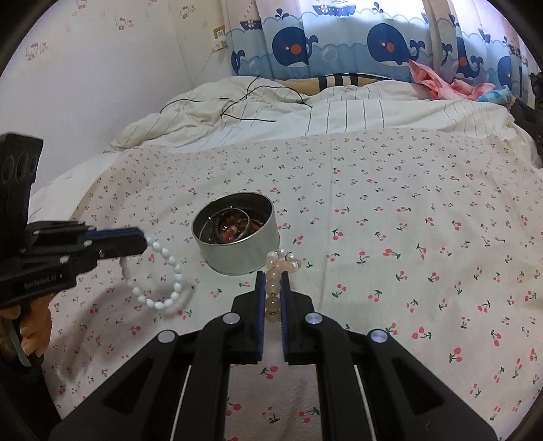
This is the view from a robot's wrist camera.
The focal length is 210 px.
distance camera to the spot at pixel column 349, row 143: 39 cm
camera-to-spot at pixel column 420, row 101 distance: 45 cm
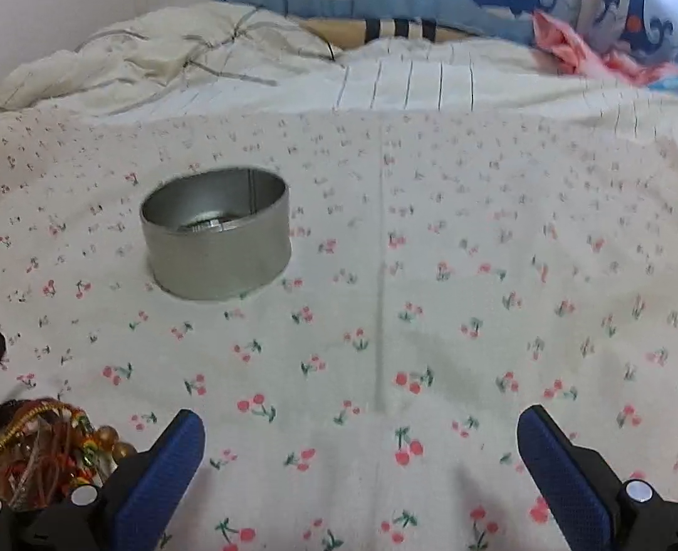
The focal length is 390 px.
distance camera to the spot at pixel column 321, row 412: 17 cm
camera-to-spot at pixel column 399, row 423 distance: 16 cm
